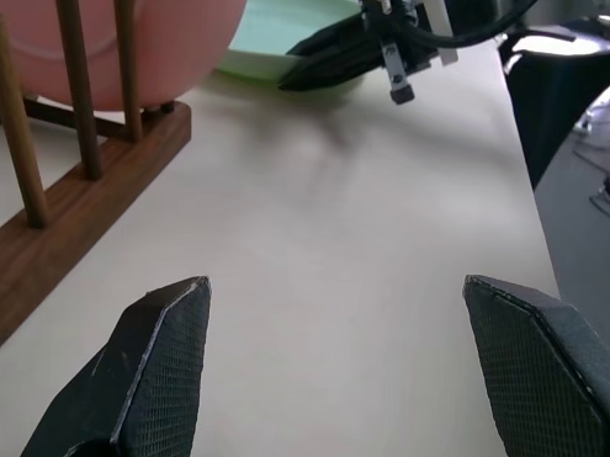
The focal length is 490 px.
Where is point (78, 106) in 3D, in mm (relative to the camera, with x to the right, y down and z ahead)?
(-90, -49, 192)

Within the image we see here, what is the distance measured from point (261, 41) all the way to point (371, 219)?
24.2 cm

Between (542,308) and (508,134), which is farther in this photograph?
(508,134)

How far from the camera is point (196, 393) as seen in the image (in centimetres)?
9.0

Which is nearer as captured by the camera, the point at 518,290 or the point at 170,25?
the point at 518,290

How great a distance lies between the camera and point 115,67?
230mm

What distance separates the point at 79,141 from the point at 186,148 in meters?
0.083

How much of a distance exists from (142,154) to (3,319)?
0.347 ft

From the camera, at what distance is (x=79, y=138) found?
0.202 m

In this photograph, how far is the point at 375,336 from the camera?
192mm

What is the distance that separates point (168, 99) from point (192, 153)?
1.38 inches

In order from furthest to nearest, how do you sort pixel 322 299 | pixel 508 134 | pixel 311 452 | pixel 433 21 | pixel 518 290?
pixel 508 134 > pixel 433 21 > pixel 322 299 > pixel 311 452 > pixel 518 290

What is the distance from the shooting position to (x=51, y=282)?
181mm

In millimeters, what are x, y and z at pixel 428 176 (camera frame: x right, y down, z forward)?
(75, -31, 302)

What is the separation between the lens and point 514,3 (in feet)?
0.984

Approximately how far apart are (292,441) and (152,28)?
17.8 centimetres

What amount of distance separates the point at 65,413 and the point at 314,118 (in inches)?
11.60

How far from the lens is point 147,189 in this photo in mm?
244

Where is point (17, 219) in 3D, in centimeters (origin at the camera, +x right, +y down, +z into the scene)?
(-11.0, -0.3, 18.3)

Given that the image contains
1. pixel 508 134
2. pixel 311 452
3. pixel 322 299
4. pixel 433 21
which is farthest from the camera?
pixel 508 134

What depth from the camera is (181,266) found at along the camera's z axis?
0.206 metres

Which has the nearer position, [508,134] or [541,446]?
[541,446]

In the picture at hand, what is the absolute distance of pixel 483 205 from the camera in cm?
28.7
